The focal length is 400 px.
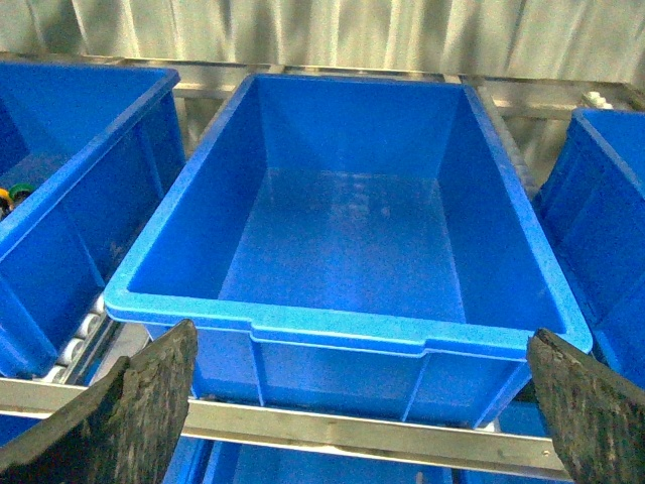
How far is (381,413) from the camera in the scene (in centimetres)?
37.9

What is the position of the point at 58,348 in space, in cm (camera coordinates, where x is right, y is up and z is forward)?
(-28.2, -10.8, 42.7)

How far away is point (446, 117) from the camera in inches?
25.83

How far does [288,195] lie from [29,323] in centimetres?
41.3

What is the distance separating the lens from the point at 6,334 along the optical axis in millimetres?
357

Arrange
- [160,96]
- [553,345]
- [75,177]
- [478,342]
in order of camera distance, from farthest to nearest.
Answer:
[160,96], [75,177], [478,342], [553,345]

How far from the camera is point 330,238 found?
1.980ft

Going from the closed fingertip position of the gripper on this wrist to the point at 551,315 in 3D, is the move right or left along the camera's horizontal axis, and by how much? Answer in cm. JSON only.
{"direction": "right", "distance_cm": 15.4}

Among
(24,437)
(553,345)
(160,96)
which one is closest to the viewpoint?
(24,437)

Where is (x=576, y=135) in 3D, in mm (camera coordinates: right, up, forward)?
(345, 152, 541)

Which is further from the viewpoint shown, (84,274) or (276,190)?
(276,190)

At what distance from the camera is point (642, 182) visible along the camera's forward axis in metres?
0.428

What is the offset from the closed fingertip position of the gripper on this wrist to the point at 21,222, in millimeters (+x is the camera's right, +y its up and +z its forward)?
(-272, 44, 247)

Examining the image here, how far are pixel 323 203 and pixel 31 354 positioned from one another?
439 millimetres

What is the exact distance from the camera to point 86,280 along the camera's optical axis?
46.4 centimetres

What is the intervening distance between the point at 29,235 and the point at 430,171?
0.595m

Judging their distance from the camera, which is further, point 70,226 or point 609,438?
point 70,226

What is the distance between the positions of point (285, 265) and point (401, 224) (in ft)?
0.651

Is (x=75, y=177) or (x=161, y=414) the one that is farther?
(x=75, y=177)

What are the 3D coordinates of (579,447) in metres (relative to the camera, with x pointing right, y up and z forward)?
(0.054, -0.041, 0.083)

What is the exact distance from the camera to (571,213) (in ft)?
1.775

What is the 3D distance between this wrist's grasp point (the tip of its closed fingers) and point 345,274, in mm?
443

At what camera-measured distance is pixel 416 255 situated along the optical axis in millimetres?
575

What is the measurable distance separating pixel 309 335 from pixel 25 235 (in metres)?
0.292

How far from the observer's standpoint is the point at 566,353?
8.8 cm

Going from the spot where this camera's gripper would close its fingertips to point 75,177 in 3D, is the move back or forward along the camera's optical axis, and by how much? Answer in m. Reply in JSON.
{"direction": "forward", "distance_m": 0.308}

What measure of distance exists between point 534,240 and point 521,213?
0.132ft
